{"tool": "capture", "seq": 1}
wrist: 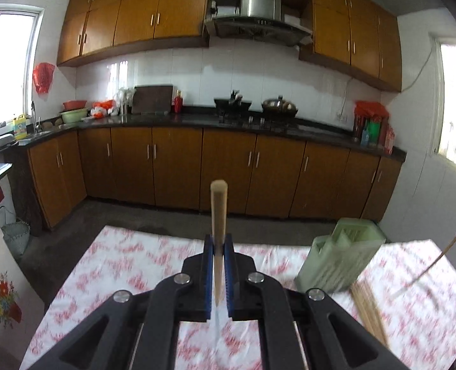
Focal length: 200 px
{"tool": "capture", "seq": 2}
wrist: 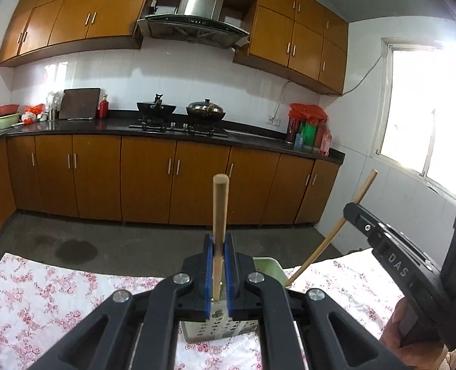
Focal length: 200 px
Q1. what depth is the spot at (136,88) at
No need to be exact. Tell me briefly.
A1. The spot at (136,88) sits about 5 ft away.

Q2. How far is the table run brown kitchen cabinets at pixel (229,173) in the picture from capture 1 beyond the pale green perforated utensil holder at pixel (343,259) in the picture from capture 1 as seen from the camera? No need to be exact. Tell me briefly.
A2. Around 4 ft deeper.

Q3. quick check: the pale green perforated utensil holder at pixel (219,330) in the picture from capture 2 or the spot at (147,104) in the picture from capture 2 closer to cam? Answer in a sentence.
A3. It looks like the pale green perforated utensil holder at pixel (219,330) in the picture from capture 2 is nearer.

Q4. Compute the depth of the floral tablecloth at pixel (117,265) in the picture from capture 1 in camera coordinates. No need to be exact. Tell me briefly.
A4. Roughly 1 ft from the viewpoint.

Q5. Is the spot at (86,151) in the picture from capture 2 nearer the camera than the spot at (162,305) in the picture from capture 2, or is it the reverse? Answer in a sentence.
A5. Pretty sure it's the spot at (162,305) in the picture from capture 2.

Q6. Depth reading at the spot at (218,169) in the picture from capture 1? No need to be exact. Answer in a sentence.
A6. The camera is 5 ft from the spot at (218,169) in the picture from capture 1.

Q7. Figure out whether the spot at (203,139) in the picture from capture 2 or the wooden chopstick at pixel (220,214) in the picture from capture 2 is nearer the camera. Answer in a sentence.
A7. The wooden chopstick at pixel (220,214) in the picture from capture 2 is the nearer one.

